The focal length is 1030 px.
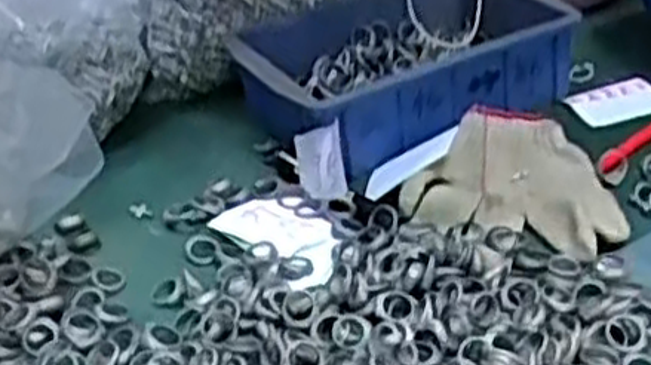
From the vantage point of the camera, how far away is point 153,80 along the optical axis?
0.975 metres

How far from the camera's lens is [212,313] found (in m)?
0.637

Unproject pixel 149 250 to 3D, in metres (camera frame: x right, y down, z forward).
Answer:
(-0.124, 0.048, 0.736)

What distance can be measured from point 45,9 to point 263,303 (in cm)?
41.9

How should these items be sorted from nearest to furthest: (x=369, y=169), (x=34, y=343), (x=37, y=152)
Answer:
(x=34, y=343) < (x=37, y=152) < (x=369, y=169)

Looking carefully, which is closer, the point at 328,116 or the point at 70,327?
the point at 70,327

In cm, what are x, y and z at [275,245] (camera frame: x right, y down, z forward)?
(-3.4, 4.3, 70.4)

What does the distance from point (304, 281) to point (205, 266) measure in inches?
2.99

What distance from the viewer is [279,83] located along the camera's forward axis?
2.557 feet

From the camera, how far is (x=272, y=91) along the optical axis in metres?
0.794

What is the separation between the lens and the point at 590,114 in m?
0.841

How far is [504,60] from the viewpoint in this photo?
80.0 cm

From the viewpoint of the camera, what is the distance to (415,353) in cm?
56.7

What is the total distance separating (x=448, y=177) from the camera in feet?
2.423

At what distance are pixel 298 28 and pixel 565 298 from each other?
1.416ft

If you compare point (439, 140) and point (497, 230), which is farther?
point (439, 140)

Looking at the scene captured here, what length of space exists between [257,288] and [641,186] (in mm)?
272

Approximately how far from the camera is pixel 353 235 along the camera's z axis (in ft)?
2.299

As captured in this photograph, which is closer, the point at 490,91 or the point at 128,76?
the point at 490,91

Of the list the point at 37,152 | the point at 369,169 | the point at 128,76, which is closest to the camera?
the point at 37,152

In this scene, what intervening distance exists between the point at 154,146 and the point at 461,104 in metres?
0.263

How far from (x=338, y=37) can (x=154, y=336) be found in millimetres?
407

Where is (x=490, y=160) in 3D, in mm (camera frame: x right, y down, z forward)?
(124, -16, 774)
